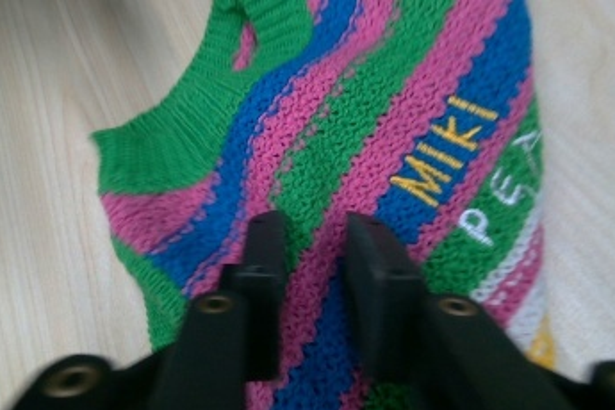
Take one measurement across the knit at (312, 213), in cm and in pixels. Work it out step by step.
Real size ~ 11.0 cm
Edge pixels: (110, 224), (539, 202)
Size in the image = sqrt((539 - 110)**2 + (224 - 202)**2) = 430 px
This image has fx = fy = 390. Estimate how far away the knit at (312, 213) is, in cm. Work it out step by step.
Depth = focal length * real size / size in the image = 390 * 11.0 / 430 = 10.0 cm
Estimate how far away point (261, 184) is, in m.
0.10
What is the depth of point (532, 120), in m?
0.09
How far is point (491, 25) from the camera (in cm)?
9.2
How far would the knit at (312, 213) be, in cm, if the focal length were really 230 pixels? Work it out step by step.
Depth = focal length * real size / size in the image = 230 * 11.0 / 430 = 5.9 cm
